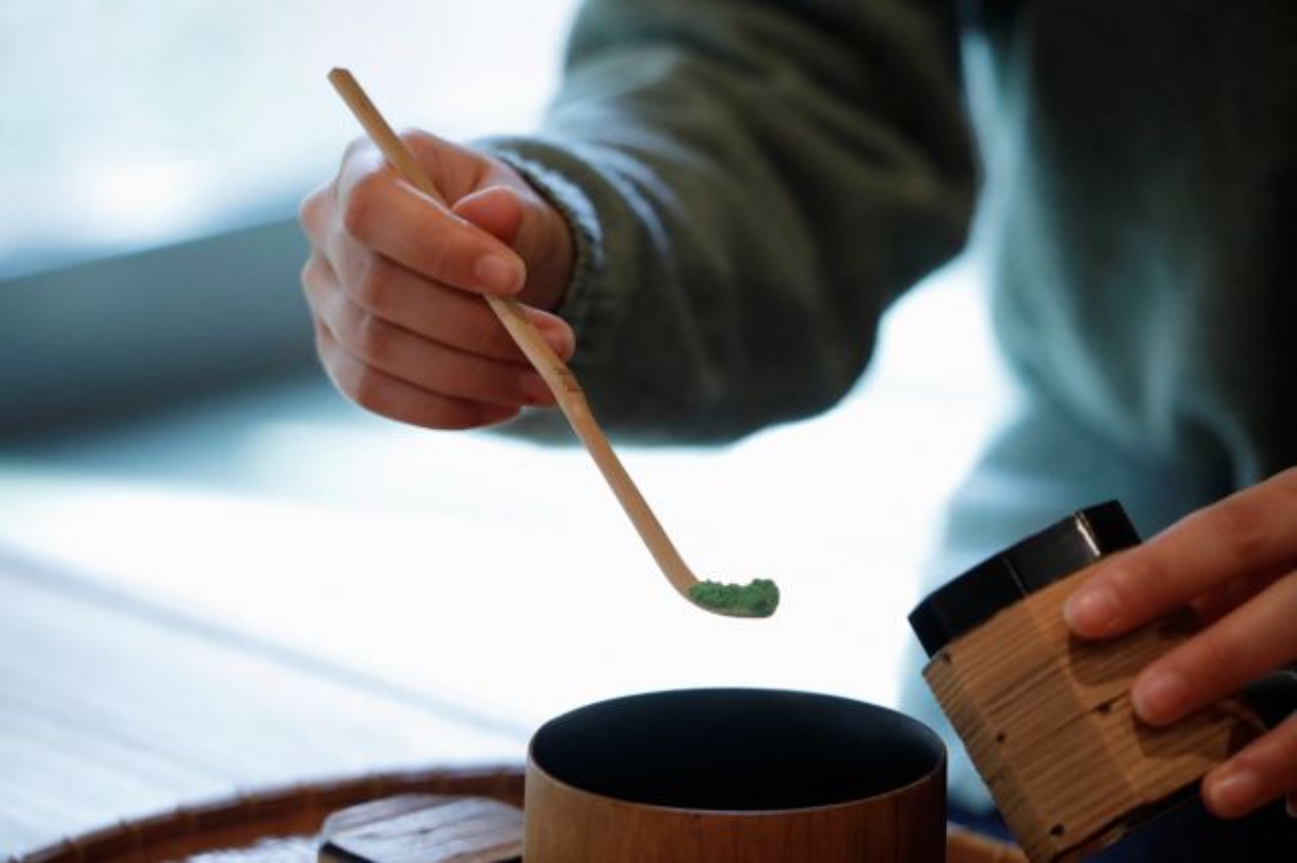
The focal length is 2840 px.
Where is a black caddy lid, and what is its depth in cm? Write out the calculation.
Pixel: (1020, 572)
Edge pixels: (914, 631), (1125, 515)
Apparent span = sqrt((1125 - 914)^2 + (631 - 515)^2) = 241 px
Actual span ≈ 6.0 cm
Depth = focal length * actual span / apparent span = 2840 * 6.0 / 241 = 70.7 cm
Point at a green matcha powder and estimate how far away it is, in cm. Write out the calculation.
Pixel: (738, 598)
Edge pixels: (690, 594), (777, 600)
Apparent span = sqrt((777 - 690)^2 + (600 - 594)^2) = 87 px
Actual span ≈ 2.4 cm
Depth = focal length * actual span / apparent span = 2840 * 2.4 / 87 = 78.3 cm
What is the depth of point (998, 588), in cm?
70.1
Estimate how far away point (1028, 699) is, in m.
0.70
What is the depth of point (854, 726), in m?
0.75
